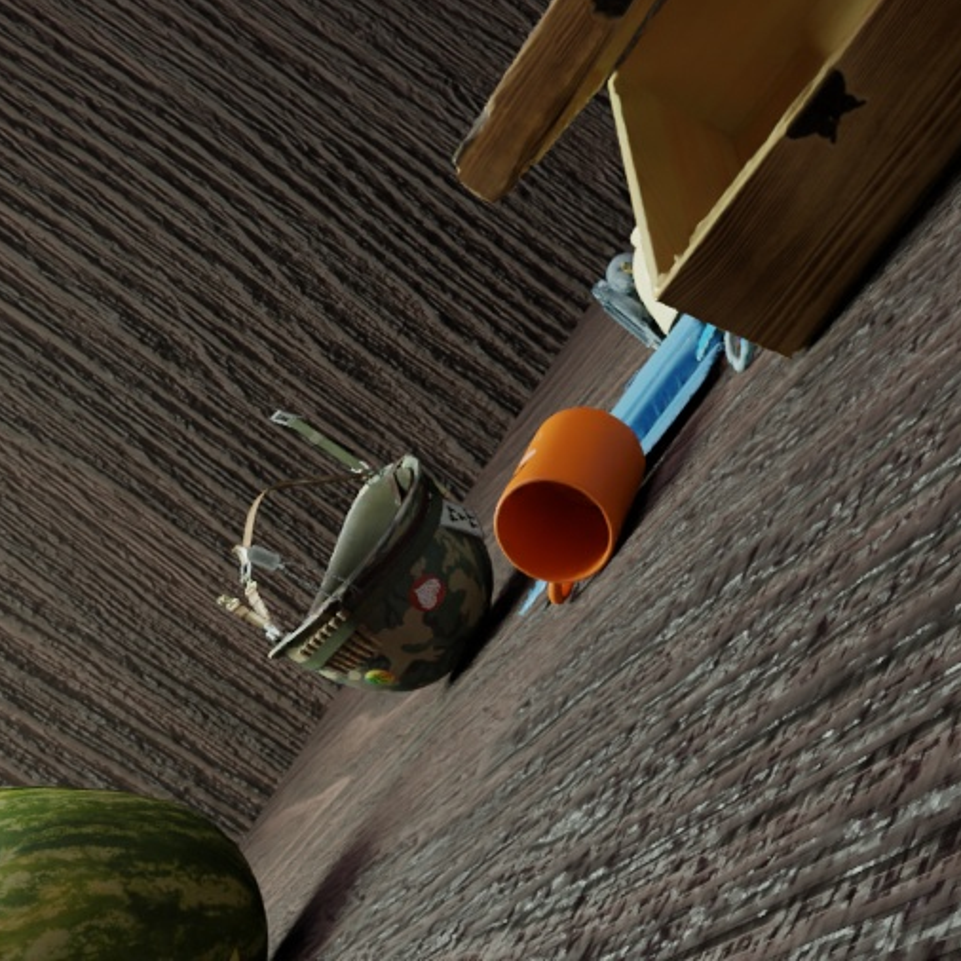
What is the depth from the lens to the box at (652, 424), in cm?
126.3
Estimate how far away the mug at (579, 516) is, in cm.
112.9
